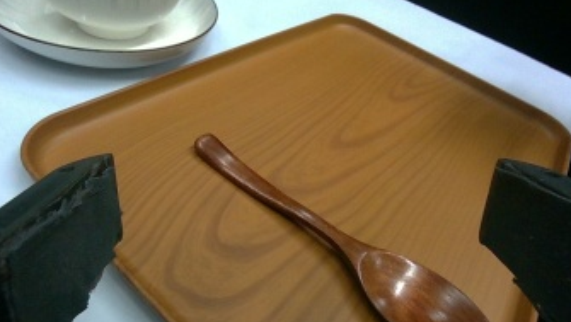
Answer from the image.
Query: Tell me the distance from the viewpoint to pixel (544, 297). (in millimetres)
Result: 75 millimetres
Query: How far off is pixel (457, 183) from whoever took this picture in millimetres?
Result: 272 millimetres
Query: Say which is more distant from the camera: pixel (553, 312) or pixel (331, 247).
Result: pixel (331, 247)
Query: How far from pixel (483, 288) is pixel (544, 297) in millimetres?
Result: 151 millimetres
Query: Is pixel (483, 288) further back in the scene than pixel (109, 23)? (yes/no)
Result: no
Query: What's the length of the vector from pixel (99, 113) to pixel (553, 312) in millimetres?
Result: 233 millimetres
